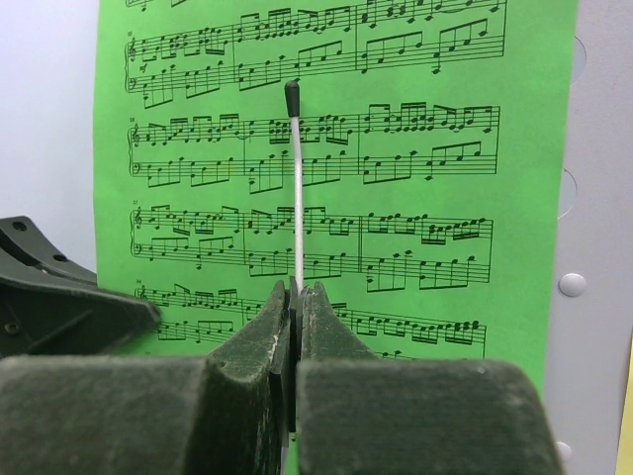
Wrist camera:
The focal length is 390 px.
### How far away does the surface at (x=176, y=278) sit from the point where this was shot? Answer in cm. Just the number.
19.1

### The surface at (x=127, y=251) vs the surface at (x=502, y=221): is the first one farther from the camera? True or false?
True.

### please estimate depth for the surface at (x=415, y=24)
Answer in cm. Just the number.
13.5

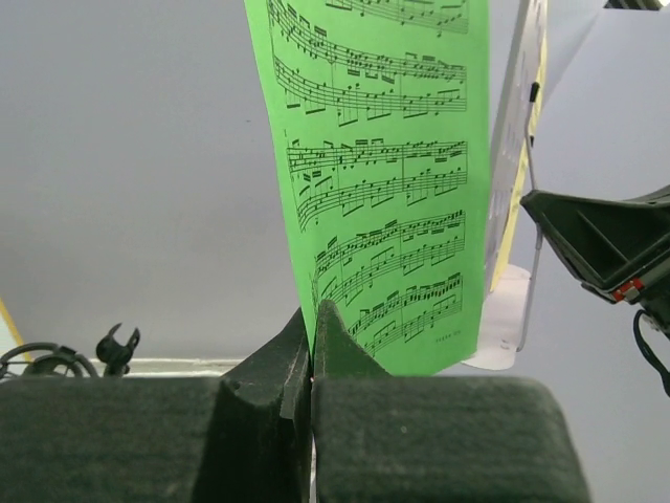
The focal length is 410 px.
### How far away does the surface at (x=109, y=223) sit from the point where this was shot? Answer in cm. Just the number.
61.9

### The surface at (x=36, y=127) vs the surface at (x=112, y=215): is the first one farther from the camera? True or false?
False.

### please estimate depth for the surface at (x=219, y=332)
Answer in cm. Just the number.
83.7

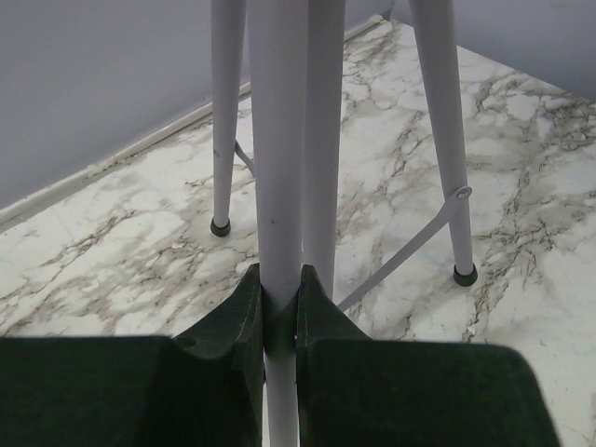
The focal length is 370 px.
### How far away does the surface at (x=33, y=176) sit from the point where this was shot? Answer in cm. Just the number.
40.9

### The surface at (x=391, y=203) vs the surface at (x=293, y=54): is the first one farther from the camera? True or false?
True.

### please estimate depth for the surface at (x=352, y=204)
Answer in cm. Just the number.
38.5

